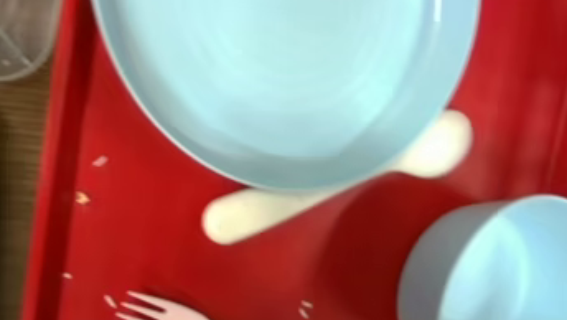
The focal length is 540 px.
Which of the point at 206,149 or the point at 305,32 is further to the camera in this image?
the point at 305,32

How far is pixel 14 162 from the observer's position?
21.2 centimetres

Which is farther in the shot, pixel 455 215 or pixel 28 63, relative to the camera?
pixel 455 215

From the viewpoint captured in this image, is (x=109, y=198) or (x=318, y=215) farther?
(x=318, y=215)

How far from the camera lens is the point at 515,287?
12.88 inches

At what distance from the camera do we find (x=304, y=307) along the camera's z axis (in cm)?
27.0

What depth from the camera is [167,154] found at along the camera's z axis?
0.237m

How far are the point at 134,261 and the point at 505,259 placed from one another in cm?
21.7

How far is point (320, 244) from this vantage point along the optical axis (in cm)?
27.2

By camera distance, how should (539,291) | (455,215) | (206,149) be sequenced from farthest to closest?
1. (539,291)
2. (455,215)
3. (206,149)

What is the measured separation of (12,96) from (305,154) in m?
0.133

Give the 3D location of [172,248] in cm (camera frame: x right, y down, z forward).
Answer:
(-5.1, 4.0, 24.0)

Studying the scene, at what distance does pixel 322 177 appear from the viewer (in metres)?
0.257

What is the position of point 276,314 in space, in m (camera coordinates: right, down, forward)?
(-0.004, 0.077, 0.264)

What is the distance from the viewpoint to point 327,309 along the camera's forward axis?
0.906 ft

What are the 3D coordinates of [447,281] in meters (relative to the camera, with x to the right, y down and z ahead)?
(0.075, 0.056, 0.251)

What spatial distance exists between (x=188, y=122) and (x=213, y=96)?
18mm

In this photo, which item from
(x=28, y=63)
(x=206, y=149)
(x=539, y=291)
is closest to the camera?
(x=28, y=63)

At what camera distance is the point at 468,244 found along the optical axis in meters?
0.255

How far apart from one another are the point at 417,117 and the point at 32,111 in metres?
0.179

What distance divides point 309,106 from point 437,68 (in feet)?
0.222

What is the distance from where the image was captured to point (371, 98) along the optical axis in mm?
277
